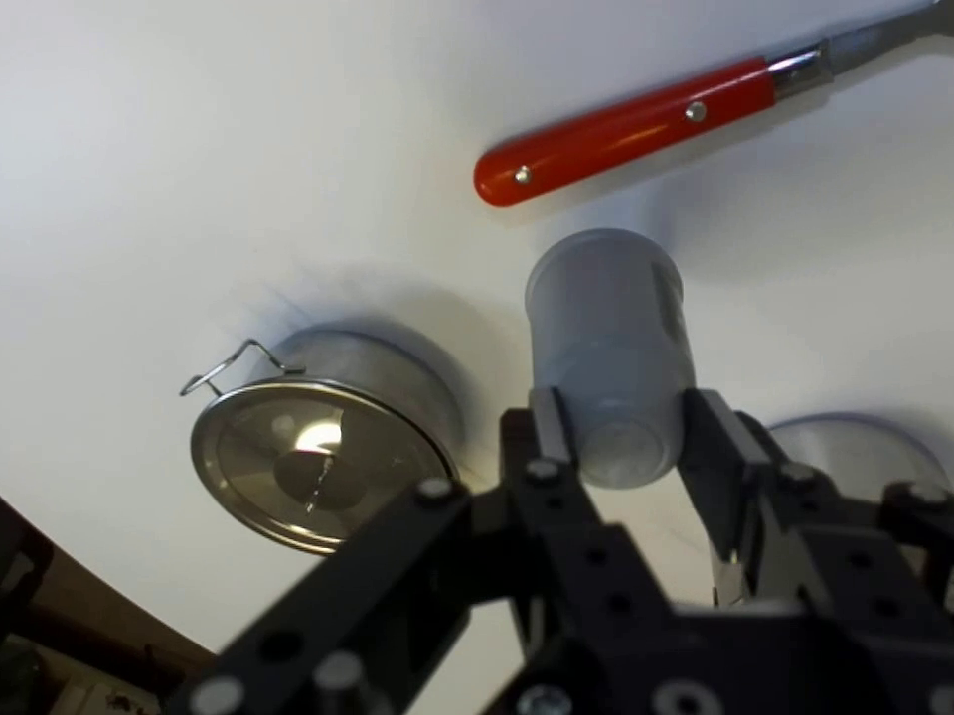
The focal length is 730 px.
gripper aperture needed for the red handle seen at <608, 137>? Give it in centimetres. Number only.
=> 1.6
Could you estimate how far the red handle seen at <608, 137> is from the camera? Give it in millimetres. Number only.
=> 208
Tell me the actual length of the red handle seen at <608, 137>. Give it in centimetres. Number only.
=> 8.6
